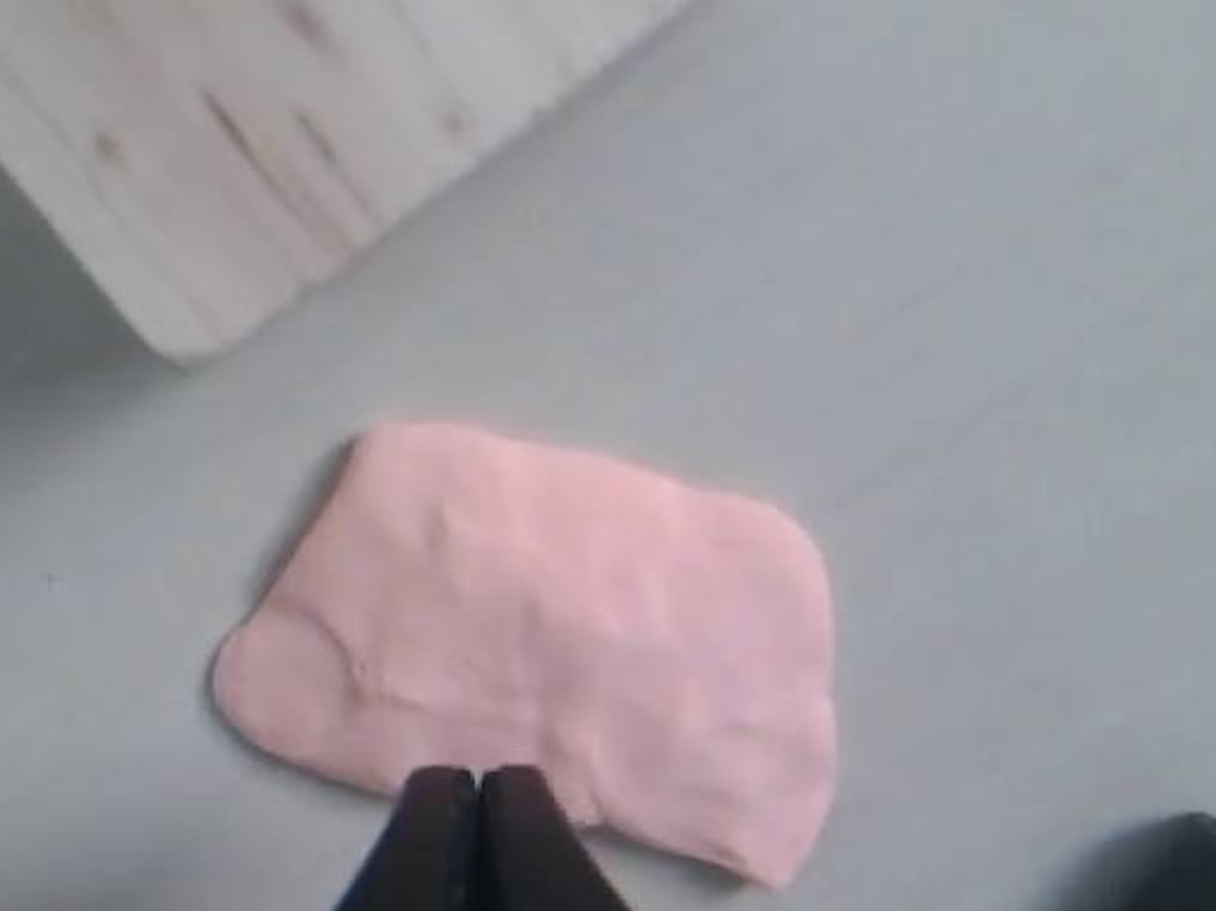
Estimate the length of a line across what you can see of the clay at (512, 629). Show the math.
Real size ≈ 7.3 cm
Edge pixels: (282, 574), (830, 706)
Size in the image = √((830 - 282)² + (706 - 574)²) = 564 px
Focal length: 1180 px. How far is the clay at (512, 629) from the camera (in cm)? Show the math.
Depth = focal length · real size / size in the image = 1180 · 7.3 / 564 = 15.3 cm
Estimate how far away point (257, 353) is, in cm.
14.7
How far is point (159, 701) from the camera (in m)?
0.162
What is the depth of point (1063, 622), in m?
0.155
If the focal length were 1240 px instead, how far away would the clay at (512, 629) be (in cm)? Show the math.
Depth = focal length · real size / size in the image = 1240 · 7.3 / 564 = 16.0 cm
